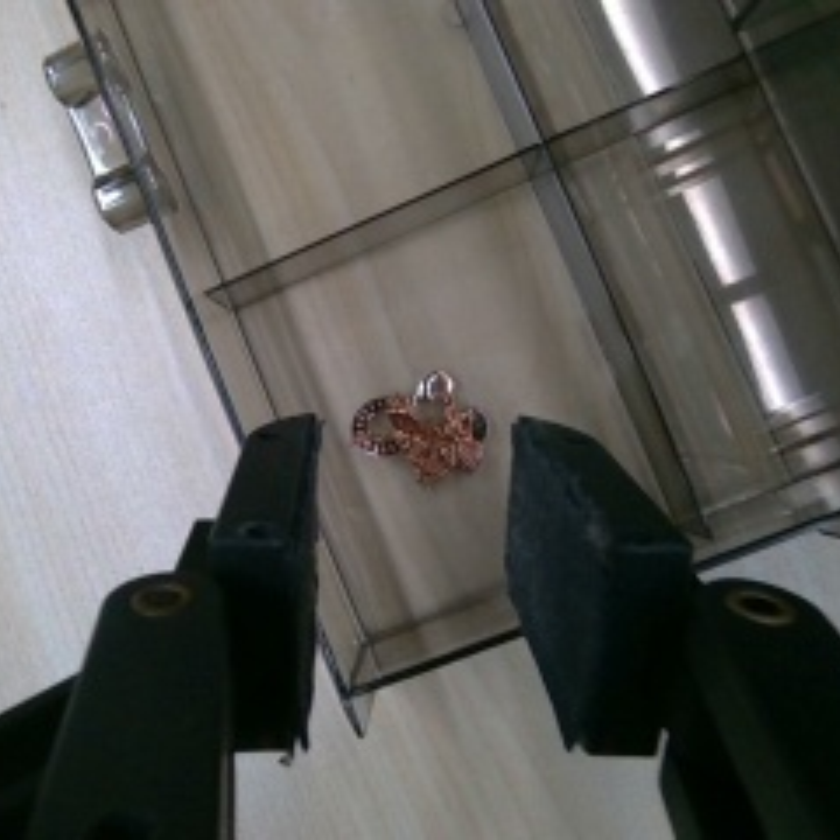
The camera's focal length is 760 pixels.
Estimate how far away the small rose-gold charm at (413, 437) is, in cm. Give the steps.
True size ≈ 2.1 cm
Edges: (378, 453), (478, 411)
Size in pixels = √((478 - 378)² + (453 - 411)²) = 108 px
Distance from the camera = focal length · true size / size in pixels = 760 · 2.1 / 108 = 14.8 cm
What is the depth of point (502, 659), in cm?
14.9
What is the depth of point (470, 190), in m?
0.15
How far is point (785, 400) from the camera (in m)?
0.14
